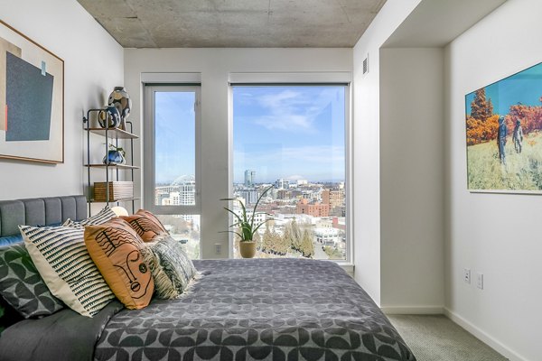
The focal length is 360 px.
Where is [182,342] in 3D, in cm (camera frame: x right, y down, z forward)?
(-34, 62, 139)

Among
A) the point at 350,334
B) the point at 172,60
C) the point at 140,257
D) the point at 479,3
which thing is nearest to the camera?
the point at 350,334

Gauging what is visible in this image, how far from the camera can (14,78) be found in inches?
84.5

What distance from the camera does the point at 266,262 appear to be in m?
2.63

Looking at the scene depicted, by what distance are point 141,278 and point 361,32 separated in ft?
10.3

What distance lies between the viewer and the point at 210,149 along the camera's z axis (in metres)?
3.97

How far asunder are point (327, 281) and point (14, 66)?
2273 mm

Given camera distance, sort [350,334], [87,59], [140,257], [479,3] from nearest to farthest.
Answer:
[350,334]
[140,257]
[479,3]
[87,59]

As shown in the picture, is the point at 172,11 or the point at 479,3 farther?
the point at 172,11

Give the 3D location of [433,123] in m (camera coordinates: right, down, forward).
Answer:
(1.44, -0.51, 3.19)

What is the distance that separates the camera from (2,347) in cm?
135

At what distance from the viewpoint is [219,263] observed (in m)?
2.64

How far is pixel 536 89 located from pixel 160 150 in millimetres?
3494

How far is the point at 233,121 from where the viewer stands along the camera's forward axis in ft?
13.7

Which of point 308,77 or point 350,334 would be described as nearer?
point 350,334

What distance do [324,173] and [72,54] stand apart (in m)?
2.74

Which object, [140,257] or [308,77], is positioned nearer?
[140,257]

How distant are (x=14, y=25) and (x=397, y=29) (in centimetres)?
261

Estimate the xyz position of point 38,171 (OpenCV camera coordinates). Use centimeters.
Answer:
(-155, -6, 240)

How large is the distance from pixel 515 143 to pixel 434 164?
931 mm

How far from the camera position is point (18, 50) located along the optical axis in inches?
85.9

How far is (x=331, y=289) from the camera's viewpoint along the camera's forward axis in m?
1.97

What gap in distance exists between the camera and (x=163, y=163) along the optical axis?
4145mm
